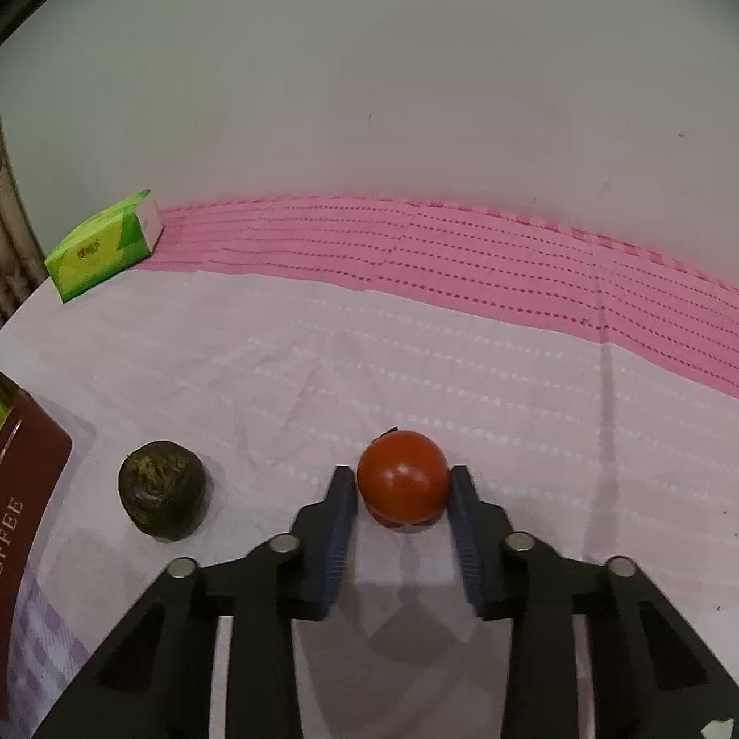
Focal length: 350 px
### If you number the objects in this photo along a horizontal line so that the dark fruit near (x=163, y=478) gets a smaller number than the red tomato near (x=403, y=470), do you start counting from the right or left?
[1] left [2] right
1

### If this photo were turned upside down, which would then appear lower in it: the green tissue pack or the red tomato near (x=403, y=470)?
[1] the red tomato [2] the green tissue pack
2

### Should I tell a person facing the camera to turn to their left from the dark fruit near (x=163, y=478) to find the red tomato near (x=403, y=470)?
[1] yes [2] no
1

### To move the green tissue pack toward the frame edge it is already nearest, should the wrist yaw left or right?
[1] right [2] left
1

### Trimming the image from the top edge downward, which of the red tomato near (x=403, y=470) or the green tissue pack stays visible longer?
[1] the green tissue pack [2] the red tomato
2

